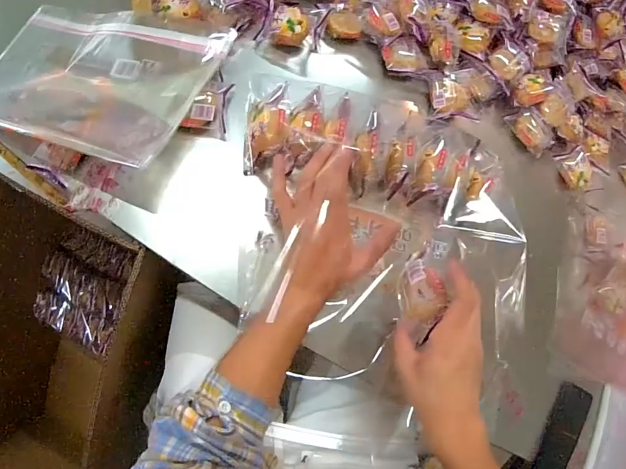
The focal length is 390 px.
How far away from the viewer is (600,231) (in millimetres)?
527

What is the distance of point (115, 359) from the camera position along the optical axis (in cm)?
49.8

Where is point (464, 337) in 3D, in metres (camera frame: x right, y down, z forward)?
(0.128, 0.087, 0.308)

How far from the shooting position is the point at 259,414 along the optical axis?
1.094 ft

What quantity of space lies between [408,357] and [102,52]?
54.7 centimetres

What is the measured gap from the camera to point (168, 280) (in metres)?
0.531

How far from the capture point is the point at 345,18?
1.647 ft

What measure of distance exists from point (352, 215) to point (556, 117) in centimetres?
40.9

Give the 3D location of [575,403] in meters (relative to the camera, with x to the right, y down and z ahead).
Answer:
(0.417, 0.267, 0.483)

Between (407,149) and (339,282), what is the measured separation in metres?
0.179

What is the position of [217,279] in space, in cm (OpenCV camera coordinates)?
(-10.6, 4.7, 42.1)

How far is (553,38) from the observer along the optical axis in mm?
509

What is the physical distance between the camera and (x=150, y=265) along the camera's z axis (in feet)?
1.676

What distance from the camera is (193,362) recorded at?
48.9cm

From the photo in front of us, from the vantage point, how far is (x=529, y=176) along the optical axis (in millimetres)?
557

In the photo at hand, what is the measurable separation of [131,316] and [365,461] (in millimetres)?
371
